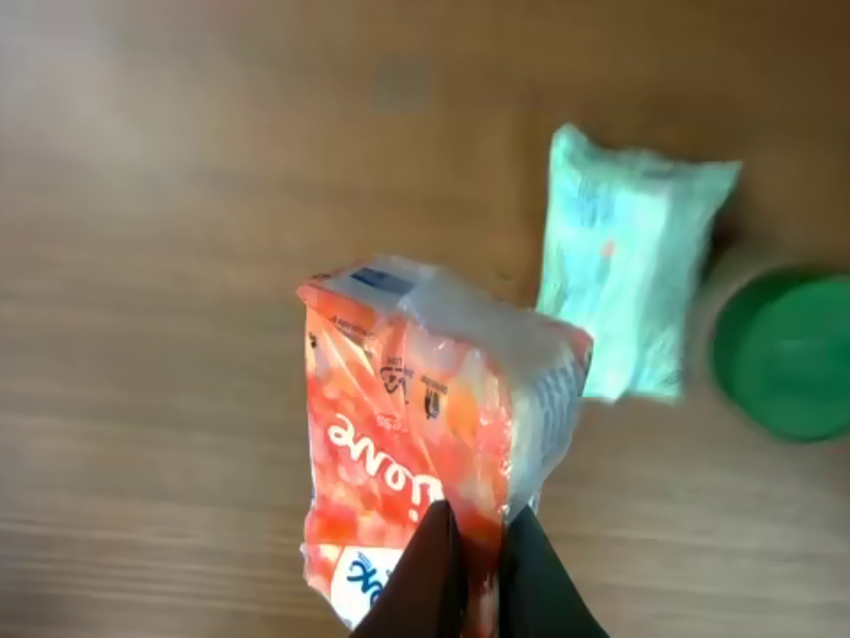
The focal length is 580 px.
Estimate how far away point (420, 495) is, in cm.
10.5
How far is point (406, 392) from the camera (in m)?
0.10
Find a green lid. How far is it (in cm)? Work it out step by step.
Pixel: (806, 351)
Edges: (813, 268), (813, 440)
Apparent size = 440 − 268 = 172 px
Real size ≈ 6.6 cm
Distance = focal length × real size / apparent size = 580 × 6.6 / 172 = 22.3 cm
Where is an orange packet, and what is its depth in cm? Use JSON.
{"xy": [417, 442], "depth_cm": 9.9}
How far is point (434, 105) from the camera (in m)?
0.27
